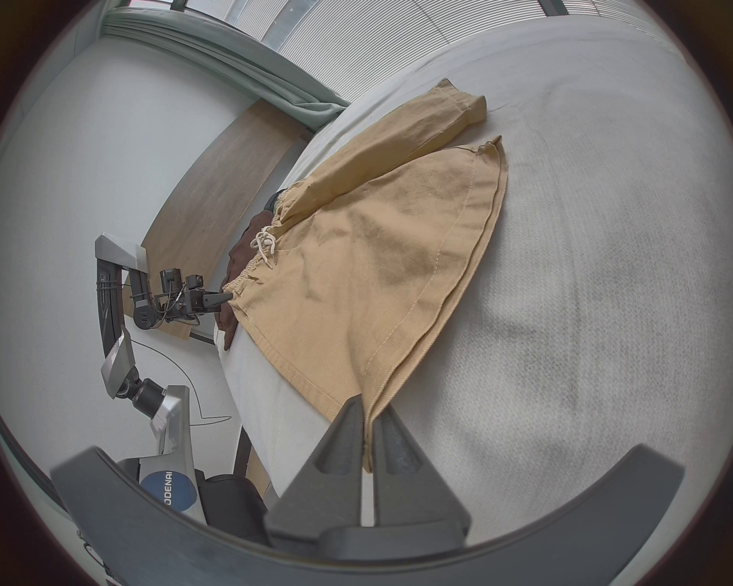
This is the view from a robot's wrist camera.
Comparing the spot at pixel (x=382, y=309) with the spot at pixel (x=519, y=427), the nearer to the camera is the spot at pixel (x=519, y=427).
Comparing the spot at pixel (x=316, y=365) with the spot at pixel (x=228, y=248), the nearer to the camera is the spot at pixel (x=316, y=365).
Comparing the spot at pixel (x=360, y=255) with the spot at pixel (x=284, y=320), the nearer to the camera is the spot at pixel (x=360, y=255).
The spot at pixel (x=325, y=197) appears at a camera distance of 28.2 cm.
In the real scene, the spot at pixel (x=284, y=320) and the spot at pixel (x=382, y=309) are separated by 14.6 cm, point to point.
